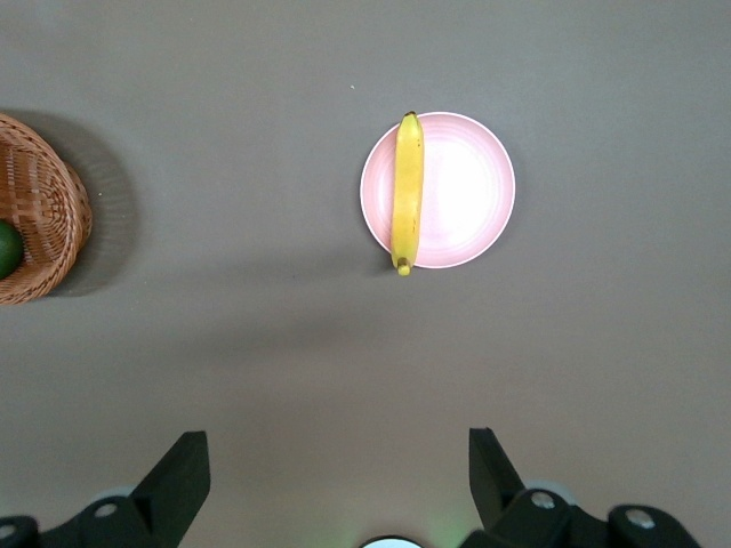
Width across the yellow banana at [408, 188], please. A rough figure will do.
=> 3 cm
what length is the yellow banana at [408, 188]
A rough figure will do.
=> 19 cm
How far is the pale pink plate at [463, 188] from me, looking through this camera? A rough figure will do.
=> 58 cm
